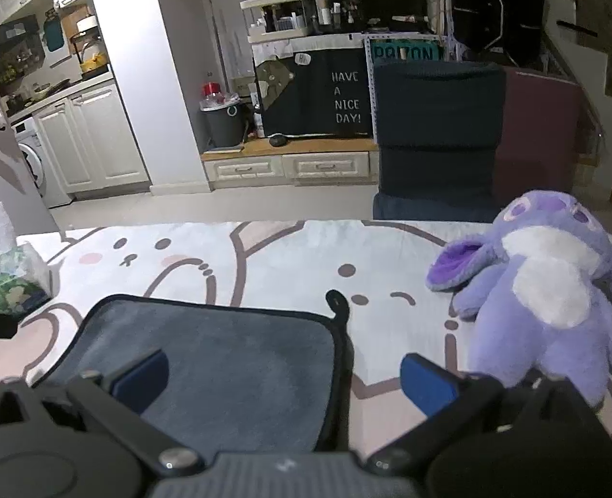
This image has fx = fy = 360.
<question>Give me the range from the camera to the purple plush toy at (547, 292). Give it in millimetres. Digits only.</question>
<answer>249</answer>
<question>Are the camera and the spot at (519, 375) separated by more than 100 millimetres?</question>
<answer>Yes.</answer>
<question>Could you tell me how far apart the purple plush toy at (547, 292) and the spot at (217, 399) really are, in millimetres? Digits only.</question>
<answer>293</answer>
